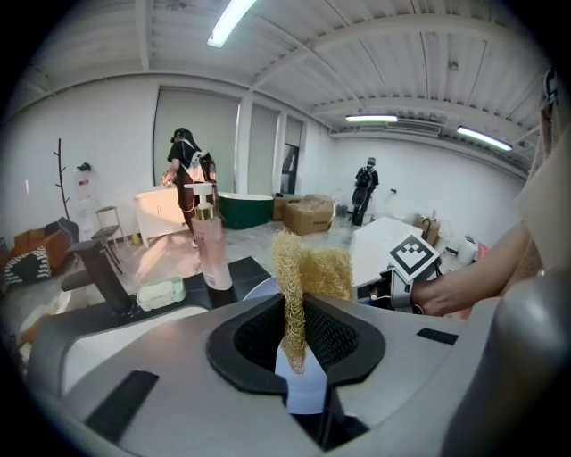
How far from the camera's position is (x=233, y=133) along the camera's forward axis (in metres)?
2.30

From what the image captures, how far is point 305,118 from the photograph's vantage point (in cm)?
311.3

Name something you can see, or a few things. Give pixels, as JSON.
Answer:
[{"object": "tan mesh scrubber", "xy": [308, 272]}]

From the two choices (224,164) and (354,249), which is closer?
(354,249)

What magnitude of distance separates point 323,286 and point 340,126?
5198 millimetres

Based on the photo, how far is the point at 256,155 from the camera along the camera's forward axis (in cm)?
281.0

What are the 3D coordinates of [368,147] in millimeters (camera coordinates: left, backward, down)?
(-2401, -3434, -2444)

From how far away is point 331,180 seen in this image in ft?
14.95

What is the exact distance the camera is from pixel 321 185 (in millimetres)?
4485

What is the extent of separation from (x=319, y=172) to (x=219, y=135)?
3156mm

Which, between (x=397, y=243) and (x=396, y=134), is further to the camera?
(x=396, y=134)

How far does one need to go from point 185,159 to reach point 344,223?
3526 millimetres

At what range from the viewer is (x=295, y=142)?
342.4 centimetres

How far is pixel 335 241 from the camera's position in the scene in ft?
8.06

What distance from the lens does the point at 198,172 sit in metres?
1.21

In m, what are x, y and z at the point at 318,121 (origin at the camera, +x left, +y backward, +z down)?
(-0.840, -3.431, -3.202)

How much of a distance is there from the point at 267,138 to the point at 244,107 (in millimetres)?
875

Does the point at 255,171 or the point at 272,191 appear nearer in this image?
the point at 255,171
